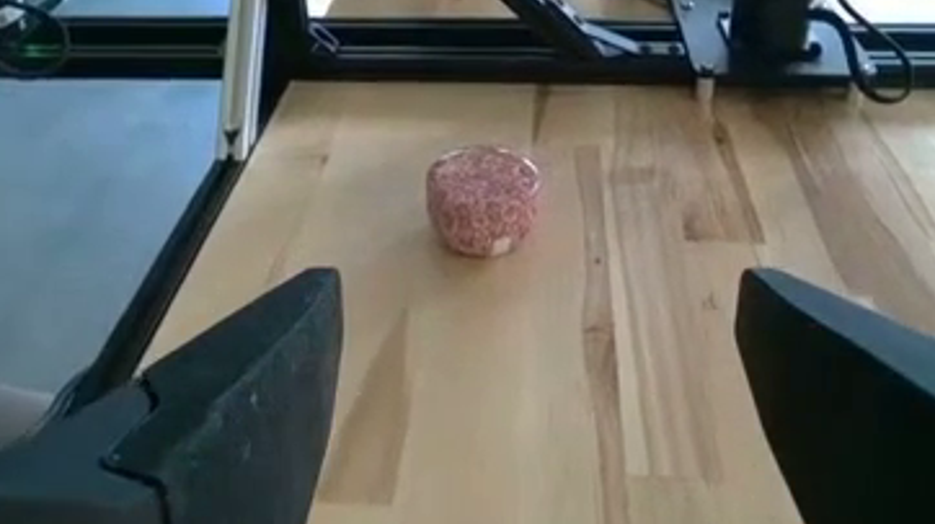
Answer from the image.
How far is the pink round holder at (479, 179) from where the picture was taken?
The range from the camera to the pink round holder at (479, 179) is 45.4 cm.

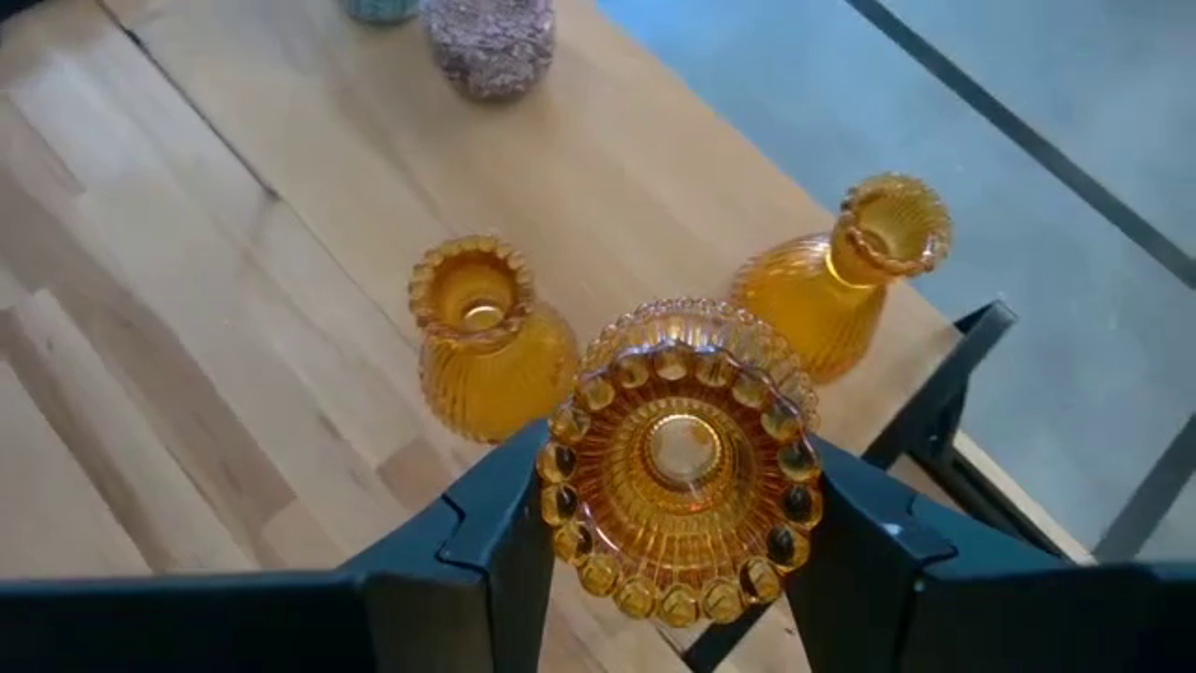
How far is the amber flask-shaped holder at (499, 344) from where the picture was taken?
The range from the camera to the amber flask-shaped holder at (499, 344) is 19.5 cm.

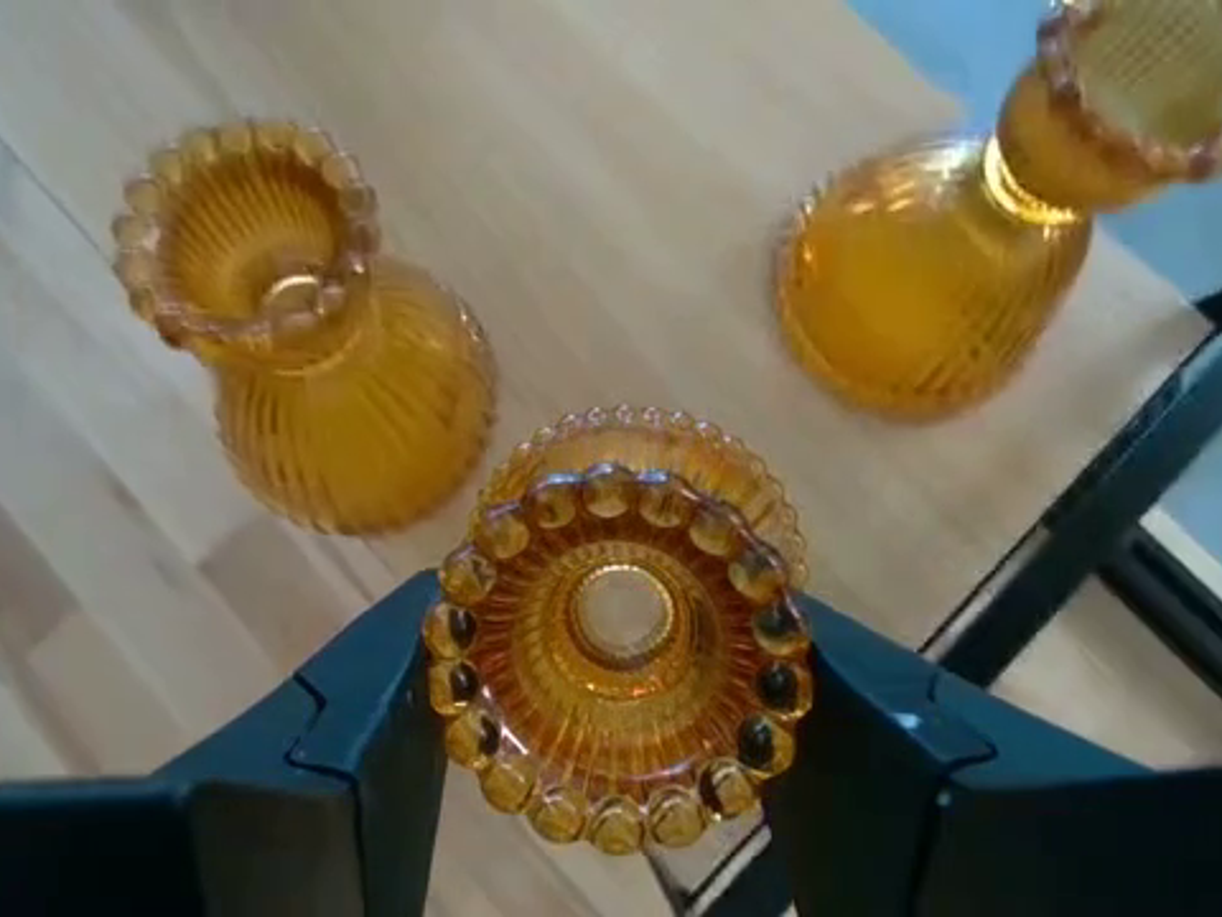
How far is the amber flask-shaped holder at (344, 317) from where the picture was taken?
The range from the camera to the amber flask-shaped holder at (344, 317) is 12.7 cm.

